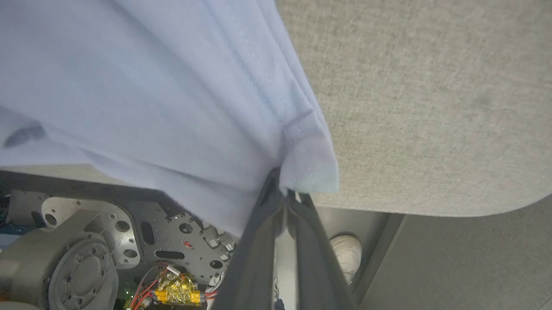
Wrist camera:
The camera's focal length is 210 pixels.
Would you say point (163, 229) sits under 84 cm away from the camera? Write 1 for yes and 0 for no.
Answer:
1
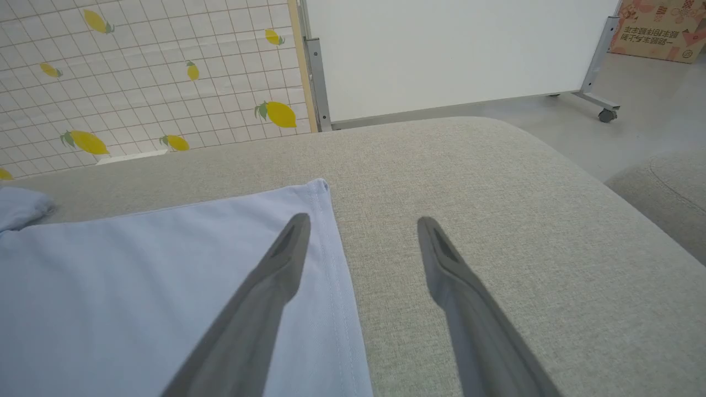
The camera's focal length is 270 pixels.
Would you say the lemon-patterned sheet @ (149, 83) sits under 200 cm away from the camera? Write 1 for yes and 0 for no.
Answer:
1
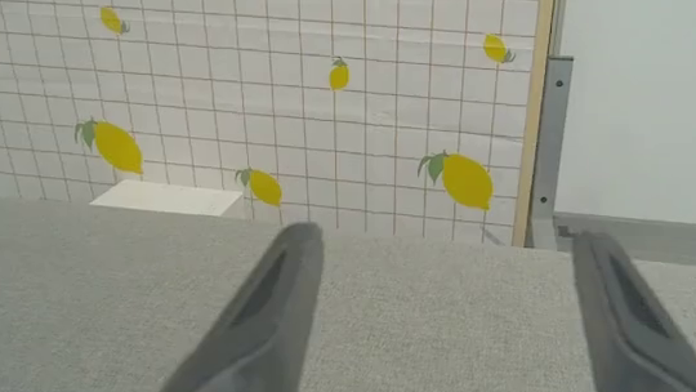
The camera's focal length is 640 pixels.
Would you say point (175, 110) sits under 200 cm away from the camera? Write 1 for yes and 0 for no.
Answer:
1
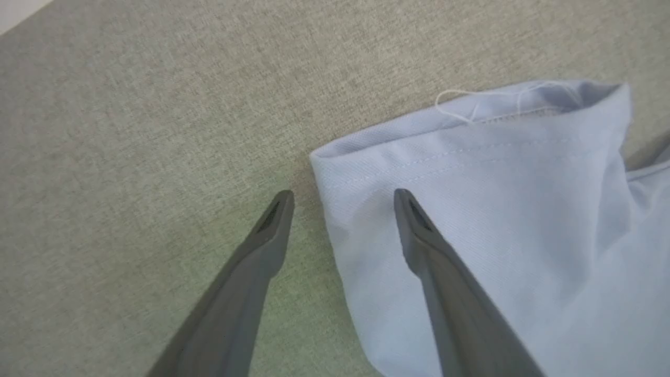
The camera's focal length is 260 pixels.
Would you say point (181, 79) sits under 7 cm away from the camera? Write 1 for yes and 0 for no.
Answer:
0
